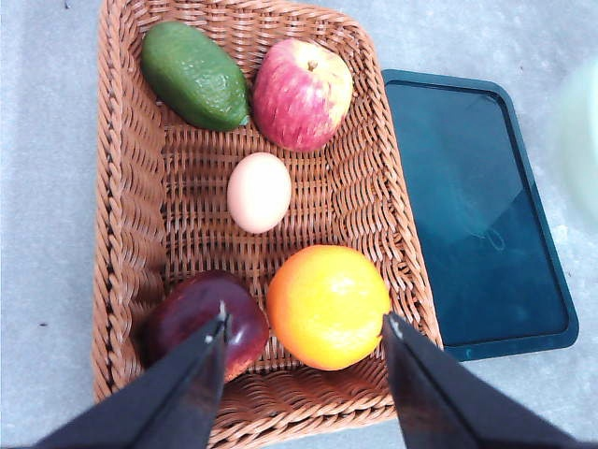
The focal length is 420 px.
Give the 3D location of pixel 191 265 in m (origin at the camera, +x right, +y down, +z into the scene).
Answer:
(-0.082, 0.028, 0.289)

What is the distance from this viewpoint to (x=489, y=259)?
1.253 feet

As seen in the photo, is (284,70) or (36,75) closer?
(284,70)

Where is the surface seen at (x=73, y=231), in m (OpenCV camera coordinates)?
(-0.158, 0.005, 0.284)

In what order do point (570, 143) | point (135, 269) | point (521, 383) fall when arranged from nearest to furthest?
point (135, 269) → point (521, 383) → point (570, 143)

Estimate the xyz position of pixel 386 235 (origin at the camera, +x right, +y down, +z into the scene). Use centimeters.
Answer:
(5.3, 0.8, 30.0)

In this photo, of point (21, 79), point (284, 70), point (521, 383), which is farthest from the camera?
point (521, 383)

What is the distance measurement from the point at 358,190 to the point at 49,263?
216 millimetres

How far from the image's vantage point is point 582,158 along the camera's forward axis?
1.548 ft

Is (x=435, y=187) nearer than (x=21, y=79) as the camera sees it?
No

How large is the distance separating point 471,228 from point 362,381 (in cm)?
19.0

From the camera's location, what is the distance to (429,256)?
0.363 meters

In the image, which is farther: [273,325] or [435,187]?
[435,187]

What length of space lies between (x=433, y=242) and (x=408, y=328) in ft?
0.878

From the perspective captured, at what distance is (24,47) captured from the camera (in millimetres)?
315

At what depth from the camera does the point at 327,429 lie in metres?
0.230

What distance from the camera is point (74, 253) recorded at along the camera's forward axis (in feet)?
0.916

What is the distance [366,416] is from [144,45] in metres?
0.272

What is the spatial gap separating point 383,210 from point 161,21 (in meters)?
0.207

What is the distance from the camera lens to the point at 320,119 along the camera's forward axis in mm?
294

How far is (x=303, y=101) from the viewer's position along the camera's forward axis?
28.4 centimetres

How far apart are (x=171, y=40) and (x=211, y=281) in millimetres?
162

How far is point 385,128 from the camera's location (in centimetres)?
31.7
